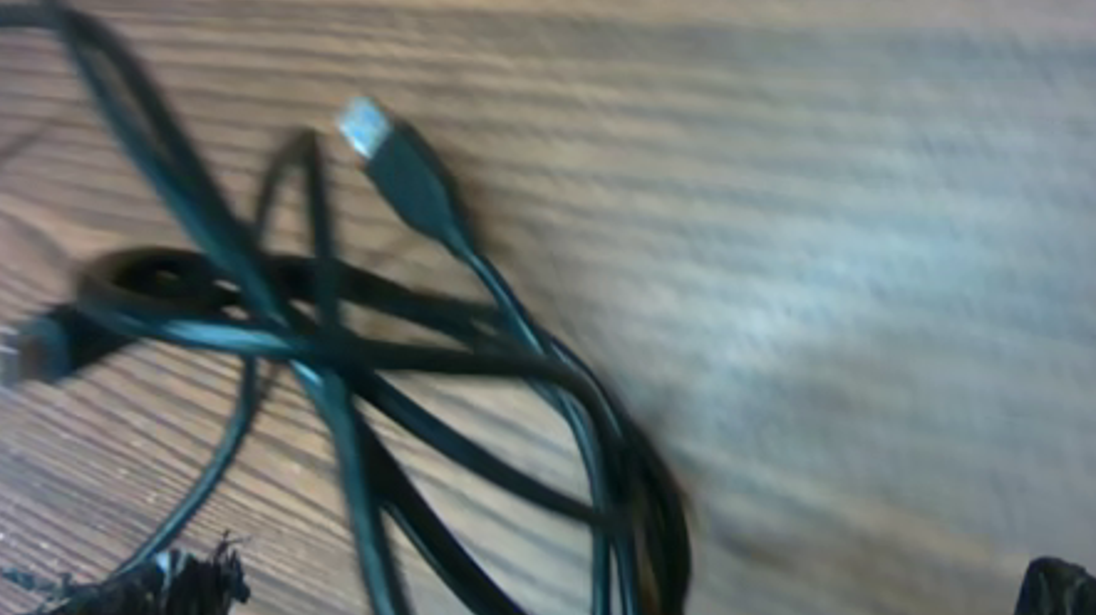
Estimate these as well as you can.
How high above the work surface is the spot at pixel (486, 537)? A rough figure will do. 0 cm
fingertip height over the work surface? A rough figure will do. 10 cm
